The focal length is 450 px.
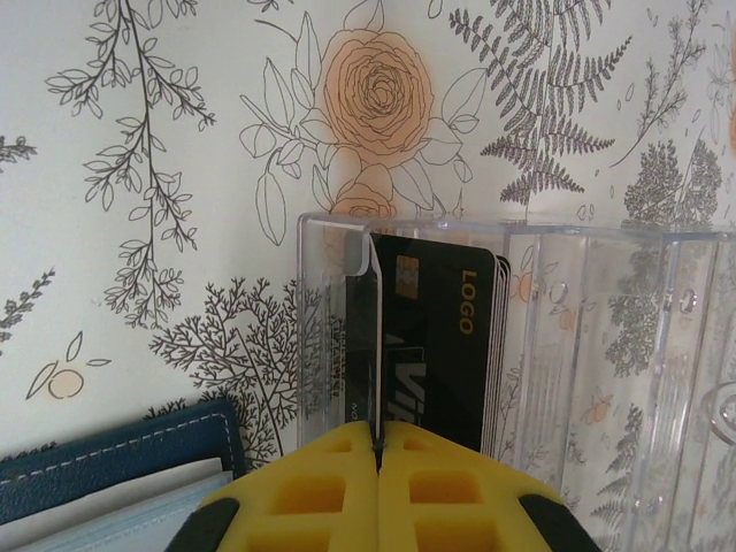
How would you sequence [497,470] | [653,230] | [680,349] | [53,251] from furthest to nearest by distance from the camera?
1. [680,349]
2. [653,230]
3. [53,251]
4. [497,470]

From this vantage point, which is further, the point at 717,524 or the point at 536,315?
the point at 717,524

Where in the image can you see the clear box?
[621, 346]

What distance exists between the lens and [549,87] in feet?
0.57

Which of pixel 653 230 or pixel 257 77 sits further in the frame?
pixel 653 230

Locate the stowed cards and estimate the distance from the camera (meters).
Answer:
(443, 334), 0.107 meters

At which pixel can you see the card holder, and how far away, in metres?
(116,454), 0.113 metres

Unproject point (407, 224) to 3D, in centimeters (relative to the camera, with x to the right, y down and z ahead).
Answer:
(1.2, -1.6, 14.6)

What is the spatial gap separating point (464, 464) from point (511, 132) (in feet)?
0.43

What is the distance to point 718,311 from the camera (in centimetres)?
27.6

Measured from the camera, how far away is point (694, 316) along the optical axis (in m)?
0.26

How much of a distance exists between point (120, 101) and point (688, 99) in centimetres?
25.1

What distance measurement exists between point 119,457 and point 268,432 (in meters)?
0.04

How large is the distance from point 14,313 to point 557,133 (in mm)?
187

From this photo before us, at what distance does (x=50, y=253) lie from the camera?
103mm

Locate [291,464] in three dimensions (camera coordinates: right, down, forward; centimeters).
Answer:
(-1.3, 3.1, 7.4)

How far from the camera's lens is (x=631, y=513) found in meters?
0.27

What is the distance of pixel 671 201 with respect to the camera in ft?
0.75

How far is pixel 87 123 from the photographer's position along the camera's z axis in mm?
103

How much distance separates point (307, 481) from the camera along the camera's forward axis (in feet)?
0.23
